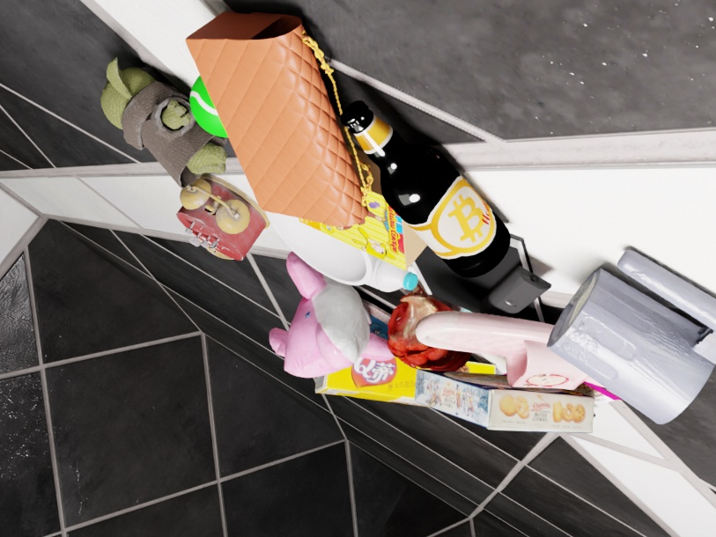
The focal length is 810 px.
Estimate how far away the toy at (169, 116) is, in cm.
86.9
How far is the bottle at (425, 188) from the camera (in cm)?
64.7
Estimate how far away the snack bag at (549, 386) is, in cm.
96.5
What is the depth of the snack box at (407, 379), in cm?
111.4
